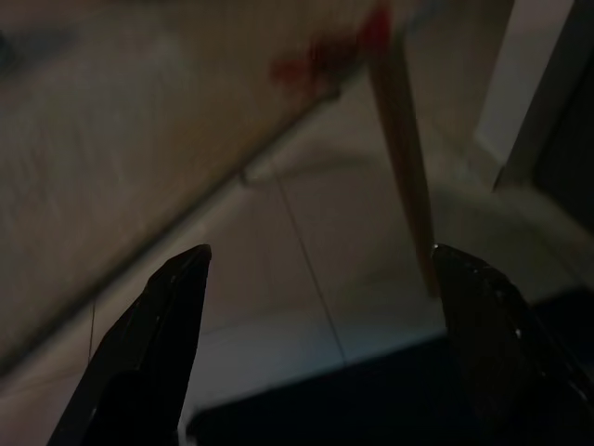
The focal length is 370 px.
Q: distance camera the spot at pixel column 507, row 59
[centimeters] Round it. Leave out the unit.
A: 87
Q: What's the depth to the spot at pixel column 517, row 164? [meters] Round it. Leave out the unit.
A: 0.99
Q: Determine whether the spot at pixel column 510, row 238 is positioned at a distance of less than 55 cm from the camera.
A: No
